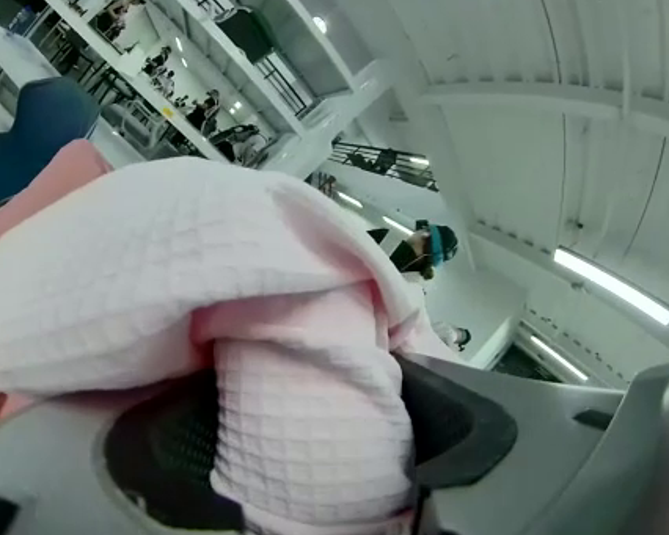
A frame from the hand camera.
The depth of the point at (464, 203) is two hundred seventy-eight centimetres.
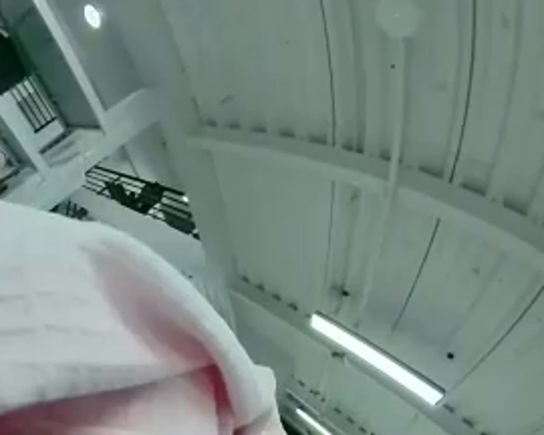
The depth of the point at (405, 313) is two hundred forty-six centimetres.
